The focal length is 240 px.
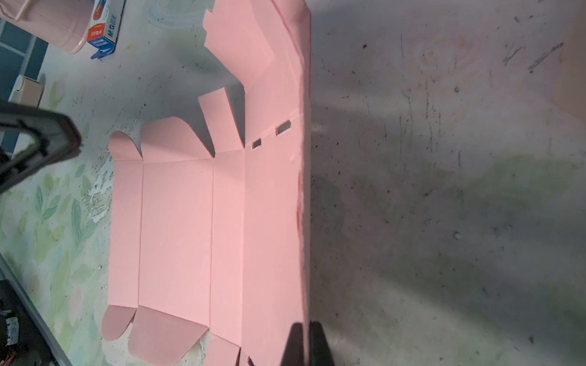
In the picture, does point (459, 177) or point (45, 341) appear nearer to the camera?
point (459, 177)

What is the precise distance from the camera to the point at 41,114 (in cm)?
12.7

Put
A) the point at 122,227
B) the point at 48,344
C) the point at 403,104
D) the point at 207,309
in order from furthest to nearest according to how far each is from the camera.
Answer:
the point at 48,344, the point at 122,227, the point at 207,309, the point at 403,104

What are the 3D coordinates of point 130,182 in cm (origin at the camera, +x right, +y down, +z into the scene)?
(-17.0, 0.1, 26.6)

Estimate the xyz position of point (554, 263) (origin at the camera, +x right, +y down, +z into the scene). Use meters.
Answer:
(0.138, 0.040, 0.121)

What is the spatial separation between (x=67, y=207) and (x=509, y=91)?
0.511 metres

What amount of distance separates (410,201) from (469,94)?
0.240 ft

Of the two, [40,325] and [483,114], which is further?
[40,325]

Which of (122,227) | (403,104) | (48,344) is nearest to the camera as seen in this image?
(403,104)

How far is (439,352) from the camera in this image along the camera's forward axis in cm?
13.7

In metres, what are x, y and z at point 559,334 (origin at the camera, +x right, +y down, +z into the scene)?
(0.137, 0.073, 0.115)

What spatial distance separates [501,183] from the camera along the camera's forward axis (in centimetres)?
13.8

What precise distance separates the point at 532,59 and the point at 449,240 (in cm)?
11.1

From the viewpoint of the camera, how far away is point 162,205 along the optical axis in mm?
240

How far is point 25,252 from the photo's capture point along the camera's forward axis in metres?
0.406

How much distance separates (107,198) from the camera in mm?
322

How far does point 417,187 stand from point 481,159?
1.50 inches

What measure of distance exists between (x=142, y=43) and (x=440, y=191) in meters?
0.390

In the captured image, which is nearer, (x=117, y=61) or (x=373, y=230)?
(x=373, y=230)

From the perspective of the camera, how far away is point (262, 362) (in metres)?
0.134

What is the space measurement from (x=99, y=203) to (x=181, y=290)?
0.196 m

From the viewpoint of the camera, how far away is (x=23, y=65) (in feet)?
1.730

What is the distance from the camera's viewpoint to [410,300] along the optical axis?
148 mm
